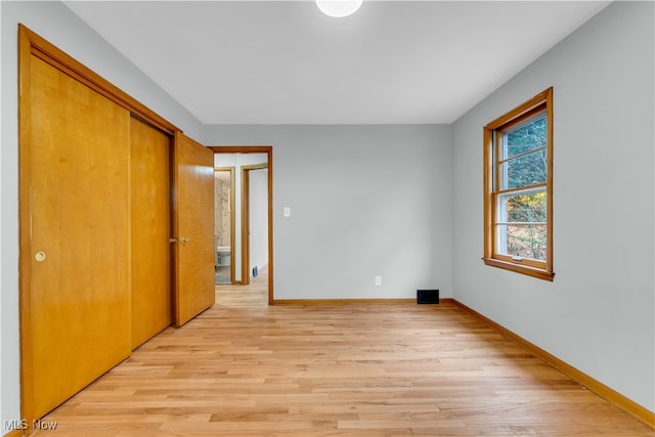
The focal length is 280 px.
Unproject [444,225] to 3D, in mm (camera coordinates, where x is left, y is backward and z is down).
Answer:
(-1555, -3672, 95)

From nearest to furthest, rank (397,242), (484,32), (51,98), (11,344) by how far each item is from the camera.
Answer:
(11,344) < (51,98) < (484,32) < (397,242)

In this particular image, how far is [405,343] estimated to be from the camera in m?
2.47

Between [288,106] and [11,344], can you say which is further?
[288,106]

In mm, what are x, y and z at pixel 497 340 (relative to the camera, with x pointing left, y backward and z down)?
(-1546, -2510, 1105)

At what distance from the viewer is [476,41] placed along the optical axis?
1.95m

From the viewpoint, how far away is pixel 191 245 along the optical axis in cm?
306

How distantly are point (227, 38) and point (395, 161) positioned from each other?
2416mm

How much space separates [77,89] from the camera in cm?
173

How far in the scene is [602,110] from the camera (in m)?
1.71

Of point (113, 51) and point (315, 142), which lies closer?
point (113, 51)

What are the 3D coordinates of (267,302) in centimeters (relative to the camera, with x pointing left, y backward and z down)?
(81, -374, 113)

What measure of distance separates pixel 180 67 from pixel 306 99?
1.16m

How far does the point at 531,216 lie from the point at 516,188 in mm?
298

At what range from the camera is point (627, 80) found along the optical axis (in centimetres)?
157

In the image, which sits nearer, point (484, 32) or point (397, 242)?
point (484, 32)

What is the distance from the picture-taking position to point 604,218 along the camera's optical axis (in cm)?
170

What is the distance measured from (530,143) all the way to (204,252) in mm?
3582

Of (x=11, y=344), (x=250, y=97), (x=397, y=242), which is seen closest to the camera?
(x=11, y=344)

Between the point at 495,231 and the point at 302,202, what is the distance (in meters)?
2.26

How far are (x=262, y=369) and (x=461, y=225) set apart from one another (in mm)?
2775

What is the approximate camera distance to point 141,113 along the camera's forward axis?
237 centimetres

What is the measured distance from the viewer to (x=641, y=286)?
4.95ft
